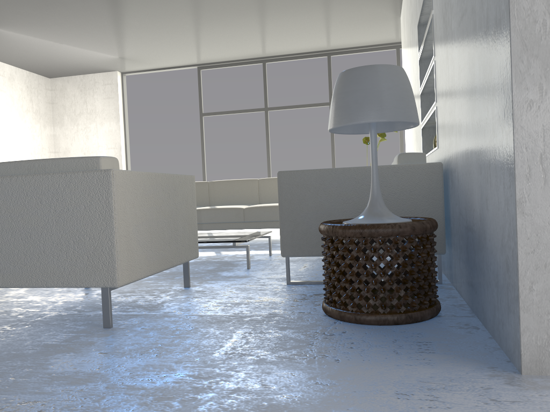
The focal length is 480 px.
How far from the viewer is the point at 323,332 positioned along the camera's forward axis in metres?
1.60

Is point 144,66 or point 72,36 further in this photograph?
point 144,66

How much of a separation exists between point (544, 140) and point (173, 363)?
1.14 meters

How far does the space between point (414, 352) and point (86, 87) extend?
290 inches

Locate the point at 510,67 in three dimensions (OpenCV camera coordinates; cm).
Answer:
(57, -34, 116)

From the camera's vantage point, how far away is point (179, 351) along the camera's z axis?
1.47 meters

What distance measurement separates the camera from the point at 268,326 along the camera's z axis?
170 centimetres

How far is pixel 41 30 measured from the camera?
5.54m

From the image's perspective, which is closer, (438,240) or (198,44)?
(438,240)

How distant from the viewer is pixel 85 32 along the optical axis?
567cm

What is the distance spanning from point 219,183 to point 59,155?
149 inches

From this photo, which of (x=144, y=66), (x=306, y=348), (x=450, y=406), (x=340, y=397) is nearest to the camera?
(x=450, y=406)

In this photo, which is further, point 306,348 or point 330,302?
point 330,302

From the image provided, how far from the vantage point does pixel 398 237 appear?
5.43 feet

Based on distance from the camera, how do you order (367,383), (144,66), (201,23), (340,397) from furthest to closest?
(144,66) → (201,23) → (367,383) → (340,397)

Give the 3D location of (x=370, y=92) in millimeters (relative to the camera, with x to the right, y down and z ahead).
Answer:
(340, -405, 1697)

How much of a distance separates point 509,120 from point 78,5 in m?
4.87

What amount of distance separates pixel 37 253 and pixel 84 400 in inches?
33.9

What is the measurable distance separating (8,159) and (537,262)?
7.14 meters

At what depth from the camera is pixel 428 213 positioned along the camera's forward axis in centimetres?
226

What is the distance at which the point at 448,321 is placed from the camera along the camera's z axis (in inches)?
65.7

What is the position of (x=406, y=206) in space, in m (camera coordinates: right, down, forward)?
(0.63, 0.00, 2.29)

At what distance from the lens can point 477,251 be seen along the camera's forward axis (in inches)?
65.3
